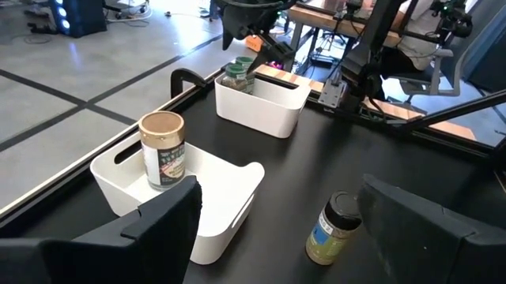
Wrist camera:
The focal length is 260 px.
<question>Quick check: width of the tan-topped jar at pixel column 162, row 150?
A) 56 mm
B) 103 mm
C) 349 mm
D) 189 mm</question>
<answer>A</answer>
<question>How much length does the tan-topped jar at pixel column 162, row 150 have?
A) 57 mm
B) 116 mm</question>
<answer>B</answer>
<question>How far would I have to move to get from the tan-topped jar at pixel column 162, row 150 to the dark-lidded jar at pixel column 336, row 229 in a straight line?
A) 242 mm
B) 139 mm
C) 422 mm</question>
<answer>A</answer>
